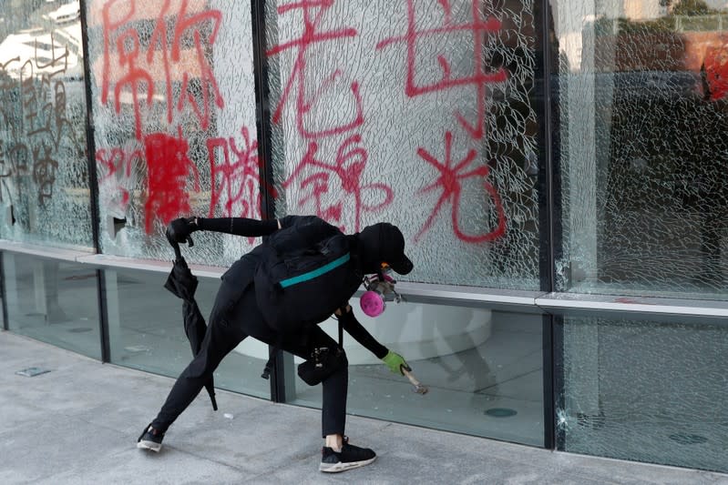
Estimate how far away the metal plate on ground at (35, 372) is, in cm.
642.6
